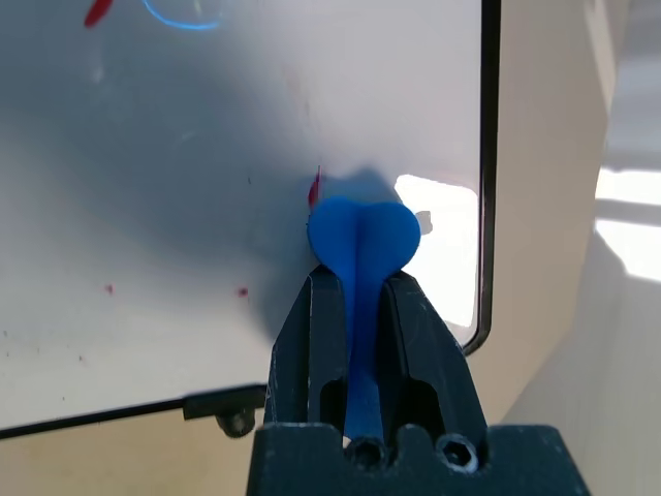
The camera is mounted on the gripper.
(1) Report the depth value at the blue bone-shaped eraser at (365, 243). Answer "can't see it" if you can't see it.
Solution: 10.5 centimeters.
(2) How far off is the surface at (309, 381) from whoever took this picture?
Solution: 7.5 centimeters.
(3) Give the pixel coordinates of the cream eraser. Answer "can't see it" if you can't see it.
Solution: can't see it
